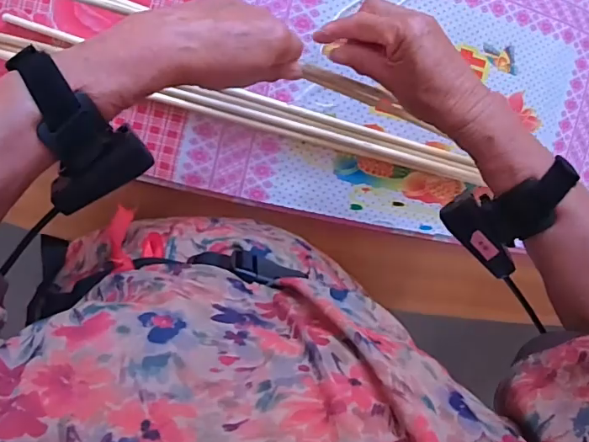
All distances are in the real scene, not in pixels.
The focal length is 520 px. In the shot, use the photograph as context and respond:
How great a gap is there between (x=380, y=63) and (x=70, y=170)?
0.733 feet

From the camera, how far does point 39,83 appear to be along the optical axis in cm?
25.8

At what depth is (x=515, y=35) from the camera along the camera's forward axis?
1.581 ft

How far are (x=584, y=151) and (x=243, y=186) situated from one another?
0.397 meters

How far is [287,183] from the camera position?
0.501m

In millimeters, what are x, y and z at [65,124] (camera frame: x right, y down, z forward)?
(-127, -49, 264)

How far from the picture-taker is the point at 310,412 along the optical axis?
0.712 feet

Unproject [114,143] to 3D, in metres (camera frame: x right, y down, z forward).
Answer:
(-0.115, -0.046, 0.313)

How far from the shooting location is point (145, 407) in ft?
0.628

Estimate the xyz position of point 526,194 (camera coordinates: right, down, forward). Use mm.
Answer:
(160, -13, 334)

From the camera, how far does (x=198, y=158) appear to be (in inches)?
18.90

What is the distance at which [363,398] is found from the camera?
23.2cm

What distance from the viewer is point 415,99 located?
344 millimetres

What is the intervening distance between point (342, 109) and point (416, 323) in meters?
1.526

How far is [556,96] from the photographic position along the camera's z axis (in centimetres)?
51.2

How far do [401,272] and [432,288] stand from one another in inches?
1.60
